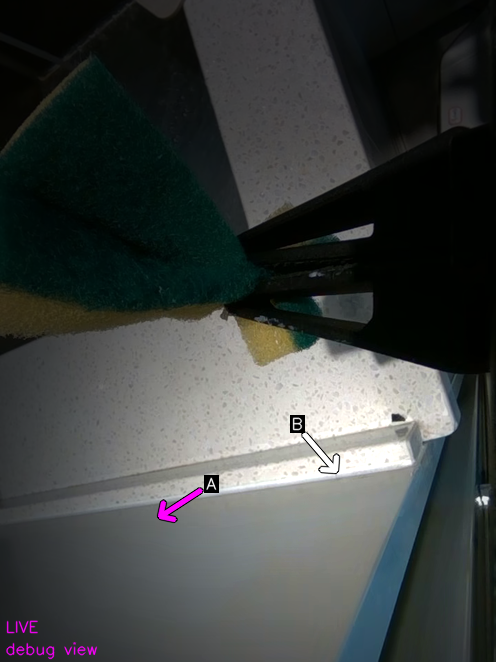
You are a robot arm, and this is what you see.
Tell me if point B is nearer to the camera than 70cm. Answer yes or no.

yes

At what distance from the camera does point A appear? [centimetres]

31.0

